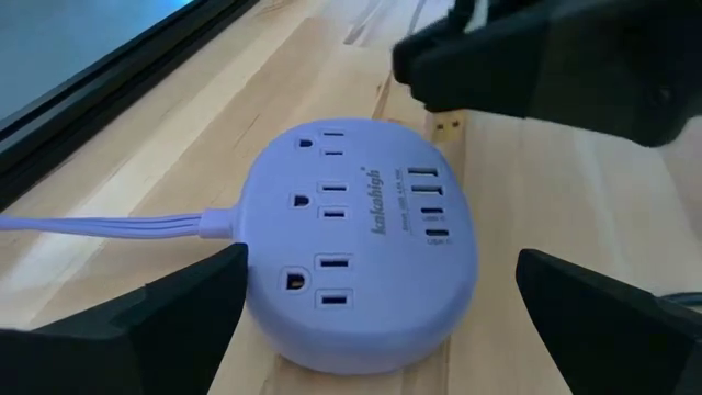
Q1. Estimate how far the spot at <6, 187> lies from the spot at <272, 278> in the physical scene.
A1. 5.7 inches

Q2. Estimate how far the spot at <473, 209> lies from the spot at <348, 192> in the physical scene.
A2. 2.8 inches

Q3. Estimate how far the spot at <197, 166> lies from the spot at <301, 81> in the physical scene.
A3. 3.8 inches

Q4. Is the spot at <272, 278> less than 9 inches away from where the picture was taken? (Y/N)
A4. Y

